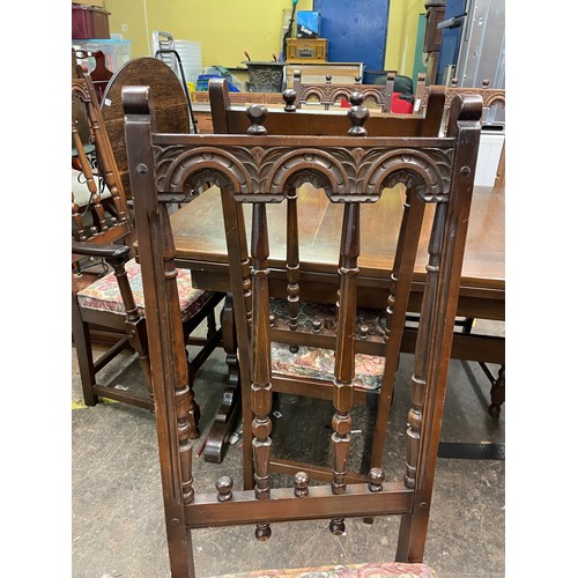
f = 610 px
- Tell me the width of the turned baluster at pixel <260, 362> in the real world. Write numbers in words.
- three centimetres
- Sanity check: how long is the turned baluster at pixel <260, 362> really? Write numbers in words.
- fifty-one centimetres
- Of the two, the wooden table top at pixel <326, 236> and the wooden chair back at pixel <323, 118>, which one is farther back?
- the wooden table top
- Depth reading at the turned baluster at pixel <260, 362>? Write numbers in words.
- ninety-two centimetres
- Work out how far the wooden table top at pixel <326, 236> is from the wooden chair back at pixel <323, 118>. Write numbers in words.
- forty-nine centimetres
